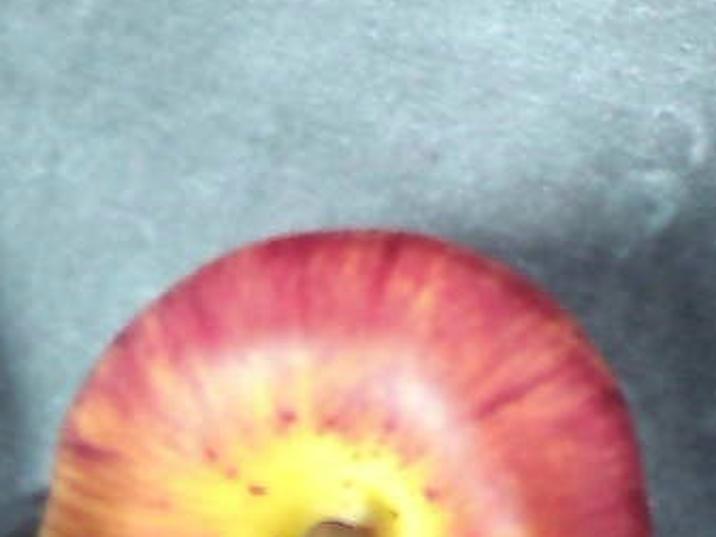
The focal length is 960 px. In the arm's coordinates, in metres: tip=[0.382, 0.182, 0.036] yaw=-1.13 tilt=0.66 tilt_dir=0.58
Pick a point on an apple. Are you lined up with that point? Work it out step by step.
Apple: pixel (342, 533)
Where the gripper would land if it went straight down: (440, 491)
Offset right in the picture ≈ -0.006 m
Offset up in the picture ≈ -0.007 m
Picture right, in the arm's axes = (cos(yaw), sin(yaw)) = (cos(-1.13), sin(-1.13)) = (0.427, -0.904)
Picture up, in the arm's axes = (-sin(yaw), cos(yaw)) = (0.904, 0.427)
Move = offset right × picture right + offset up × picture up = -0.006 × (0.427, -0.904) + (-0.007) × (0.904, 0.427) = (-0.009, 0.002) m
New position = tip + move = (0.382, 0.182) + (-0.009, 0.002) = (0.373, 0.184) m
Distance to move = √((-0.009)² + 0.002²) = 0.009 m
Lined up (within 0.02 m)? 0.009 < 0.02, so yes
